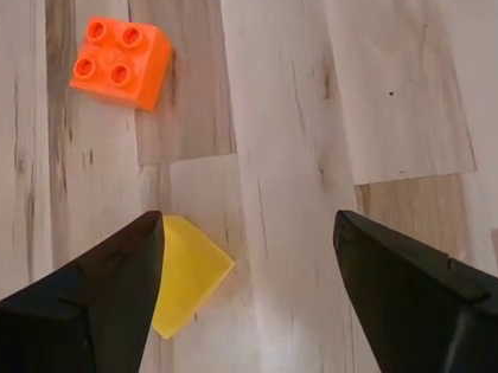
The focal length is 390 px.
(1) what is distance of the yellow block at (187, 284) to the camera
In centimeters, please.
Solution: Approximately 12.8 centimeters
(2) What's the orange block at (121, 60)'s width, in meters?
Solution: Approximately 0.036 meters
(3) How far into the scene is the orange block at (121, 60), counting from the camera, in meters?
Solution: Approximately 0.158 meters
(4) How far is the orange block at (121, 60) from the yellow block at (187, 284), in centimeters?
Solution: Approximately 9.2 centimeters
